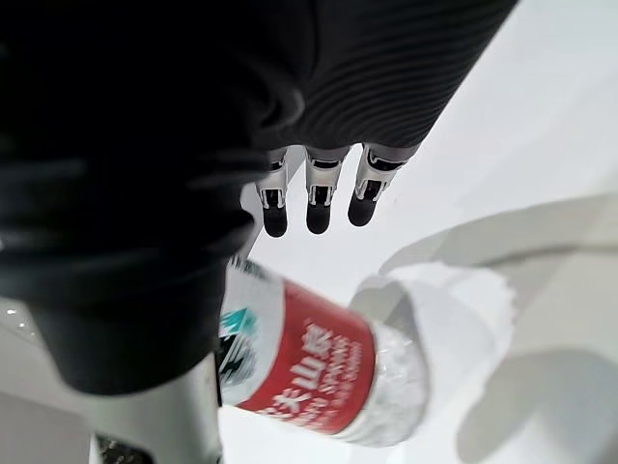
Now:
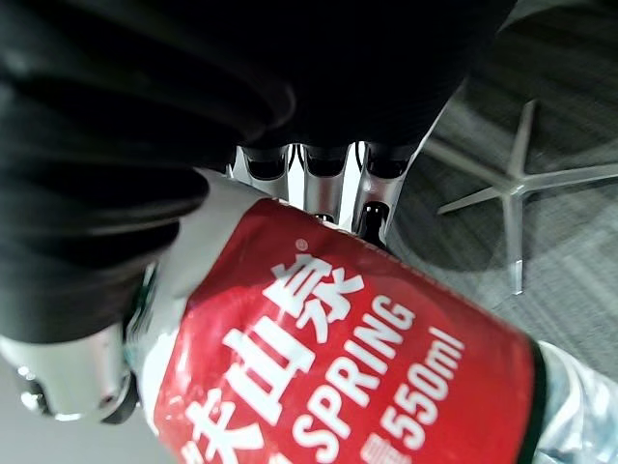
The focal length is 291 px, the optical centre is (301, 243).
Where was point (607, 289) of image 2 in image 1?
out of view
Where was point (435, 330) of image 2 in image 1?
moved
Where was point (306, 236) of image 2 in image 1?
moved
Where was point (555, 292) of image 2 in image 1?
out of view
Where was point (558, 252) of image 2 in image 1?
out of view
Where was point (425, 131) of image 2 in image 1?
on the gripper
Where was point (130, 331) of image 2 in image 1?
moved
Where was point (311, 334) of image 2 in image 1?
moved
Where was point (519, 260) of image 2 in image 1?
out of view
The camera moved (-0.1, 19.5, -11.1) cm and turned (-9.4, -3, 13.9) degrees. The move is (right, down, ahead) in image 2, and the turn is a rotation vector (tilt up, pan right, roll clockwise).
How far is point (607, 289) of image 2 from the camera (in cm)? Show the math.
Same point in image 1: out of view, so can't triangulate
Estimated depth ≈ 48.8 cm
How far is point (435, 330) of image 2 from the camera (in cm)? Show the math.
Same point in image 1: it moved, so can't triangulate
Estimated depth ≈ 6.7 cm
